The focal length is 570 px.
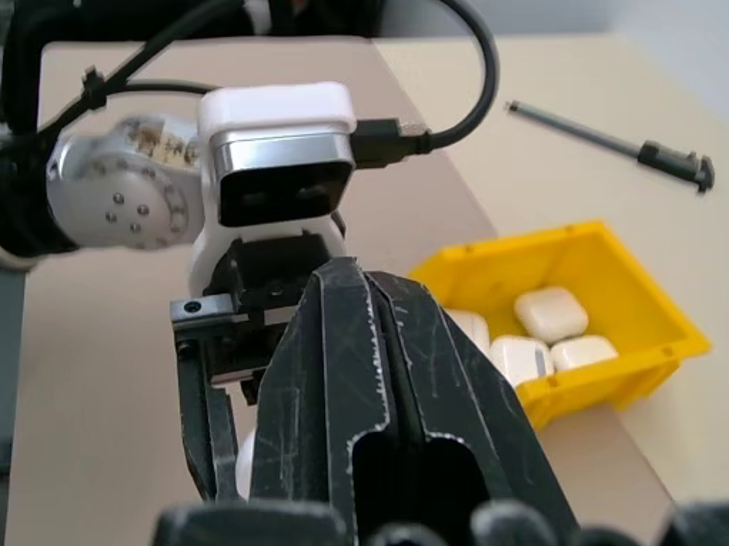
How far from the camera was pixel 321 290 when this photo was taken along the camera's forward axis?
7.8cm

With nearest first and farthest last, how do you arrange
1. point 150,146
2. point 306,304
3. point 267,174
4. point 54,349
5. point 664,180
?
point 306,304 → point 267,174 → point 150,146 → point 54,349 → point 664,180

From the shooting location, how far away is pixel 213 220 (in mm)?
193

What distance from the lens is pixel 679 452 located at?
15.59 inches

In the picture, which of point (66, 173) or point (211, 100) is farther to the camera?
point (66, 173)

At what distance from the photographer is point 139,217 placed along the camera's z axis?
0.255m

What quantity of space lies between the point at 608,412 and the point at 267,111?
339 millimetres

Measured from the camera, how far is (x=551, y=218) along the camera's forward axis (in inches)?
20.86

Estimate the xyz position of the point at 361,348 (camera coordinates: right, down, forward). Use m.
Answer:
(0.000, 0.009, 0.068)

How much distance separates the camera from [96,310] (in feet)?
1.263

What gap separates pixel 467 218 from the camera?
50.9 centimetres

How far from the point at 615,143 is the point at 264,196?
554 mm

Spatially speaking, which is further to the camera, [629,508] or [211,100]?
[629,508]

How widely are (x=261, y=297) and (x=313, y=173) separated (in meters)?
0.045

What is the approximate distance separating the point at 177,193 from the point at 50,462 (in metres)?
0.186

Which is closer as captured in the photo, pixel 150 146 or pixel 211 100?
pixel 211 100

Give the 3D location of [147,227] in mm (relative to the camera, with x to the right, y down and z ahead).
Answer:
(-101, -22, 260)

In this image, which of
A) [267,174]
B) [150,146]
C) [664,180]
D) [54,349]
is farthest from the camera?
[664,180]

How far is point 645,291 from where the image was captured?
1.328 feet

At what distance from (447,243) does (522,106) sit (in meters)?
0.255

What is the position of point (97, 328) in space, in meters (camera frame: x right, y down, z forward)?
(-0.181, 0.038, 0.377)

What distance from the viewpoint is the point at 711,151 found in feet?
2.136

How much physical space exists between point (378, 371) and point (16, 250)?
286mm
